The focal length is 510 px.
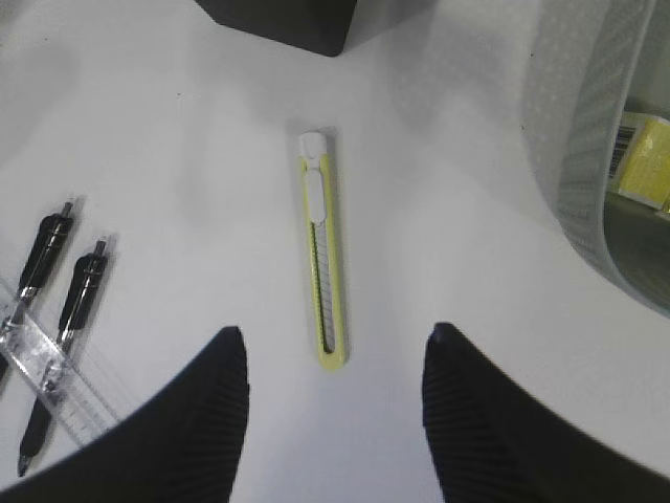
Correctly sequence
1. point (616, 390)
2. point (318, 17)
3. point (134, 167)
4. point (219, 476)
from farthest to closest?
point (134, 167)
point (616, 390)
point (318, 17)
point (219, 476)

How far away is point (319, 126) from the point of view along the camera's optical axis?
27.8 centimetres

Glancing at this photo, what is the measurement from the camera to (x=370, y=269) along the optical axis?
278 mm

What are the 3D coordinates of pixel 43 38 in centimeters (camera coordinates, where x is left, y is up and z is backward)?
(16.8, 11.1, -29.5)

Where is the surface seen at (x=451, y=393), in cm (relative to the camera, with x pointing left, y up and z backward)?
(-2.1, -3.0, -9.6)

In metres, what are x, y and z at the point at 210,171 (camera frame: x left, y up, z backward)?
(0.070, 0.034, -0.286)

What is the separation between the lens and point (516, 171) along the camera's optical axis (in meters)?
0.266

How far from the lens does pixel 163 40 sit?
28.6cm

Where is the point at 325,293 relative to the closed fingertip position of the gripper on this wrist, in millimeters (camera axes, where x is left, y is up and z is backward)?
(5, -8, -156)

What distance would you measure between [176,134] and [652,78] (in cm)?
24.8

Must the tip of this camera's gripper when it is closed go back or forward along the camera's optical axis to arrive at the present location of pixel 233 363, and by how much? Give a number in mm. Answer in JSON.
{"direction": "back", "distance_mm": 19}

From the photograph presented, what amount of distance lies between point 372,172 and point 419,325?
0.283ft

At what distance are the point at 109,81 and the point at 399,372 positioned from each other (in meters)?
0.229

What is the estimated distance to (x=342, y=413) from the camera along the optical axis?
0.934 ft

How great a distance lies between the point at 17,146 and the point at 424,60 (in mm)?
236

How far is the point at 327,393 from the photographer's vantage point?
28.5 centimetres

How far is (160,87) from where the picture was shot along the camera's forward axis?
0.288 m

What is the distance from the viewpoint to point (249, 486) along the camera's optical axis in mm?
294

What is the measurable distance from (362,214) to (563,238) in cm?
10.4

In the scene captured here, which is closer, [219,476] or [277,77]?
[219,476]

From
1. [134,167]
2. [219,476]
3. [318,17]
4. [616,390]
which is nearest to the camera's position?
[219,476]

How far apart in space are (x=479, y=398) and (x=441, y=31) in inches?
8.93

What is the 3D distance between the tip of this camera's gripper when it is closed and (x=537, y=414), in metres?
0.052

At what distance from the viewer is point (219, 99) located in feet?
0.931

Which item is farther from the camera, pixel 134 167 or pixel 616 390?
pixel 134 167

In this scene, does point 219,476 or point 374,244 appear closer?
point 219,476

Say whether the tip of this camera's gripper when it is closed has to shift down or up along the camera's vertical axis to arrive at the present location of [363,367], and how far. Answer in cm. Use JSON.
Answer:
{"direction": "down", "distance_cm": 4.9}
